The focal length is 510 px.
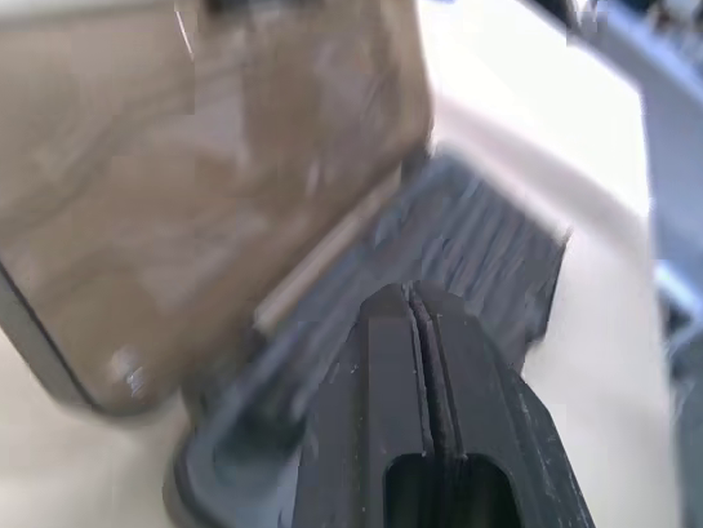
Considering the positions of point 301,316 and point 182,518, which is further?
point 301,316

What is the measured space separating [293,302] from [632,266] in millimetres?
272

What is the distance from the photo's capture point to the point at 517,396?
65 mm

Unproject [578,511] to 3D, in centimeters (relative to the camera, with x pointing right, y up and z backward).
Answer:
(2.5, -2.7, -5.5)

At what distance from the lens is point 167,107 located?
137 mm

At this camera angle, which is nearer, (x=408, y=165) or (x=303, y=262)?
(x=303, y=262)

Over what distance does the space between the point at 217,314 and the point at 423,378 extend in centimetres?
9.3

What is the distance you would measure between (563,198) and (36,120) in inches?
13.00

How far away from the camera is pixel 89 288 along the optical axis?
0.377ft

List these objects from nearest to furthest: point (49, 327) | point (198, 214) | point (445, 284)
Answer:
point (49, 327)
point (198, 214)
point (445, 284)

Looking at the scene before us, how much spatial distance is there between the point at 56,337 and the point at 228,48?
9.8 cm

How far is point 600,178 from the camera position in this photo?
41.5cm

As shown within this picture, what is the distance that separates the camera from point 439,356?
6.8 cm

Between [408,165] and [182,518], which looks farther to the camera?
[408,165]

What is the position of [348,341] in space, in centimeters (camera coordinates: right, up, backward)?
(0.0, -1.2, -7.6)

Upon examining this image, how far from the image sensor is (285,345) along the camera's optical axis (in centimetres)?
15.3

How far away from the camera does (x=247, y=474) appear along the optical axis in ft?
0.433

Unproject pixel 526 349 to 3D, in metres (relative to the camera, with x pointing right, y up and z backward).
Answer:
(0.076, -0.037, -0.218)

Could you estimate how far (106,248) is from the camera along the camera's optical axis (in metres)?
0.120

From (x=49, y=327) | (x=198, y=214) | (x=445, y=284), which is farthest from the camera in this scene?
(x=445, y=284)

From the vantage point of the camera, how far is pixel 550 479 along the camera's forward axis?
0.186 feet
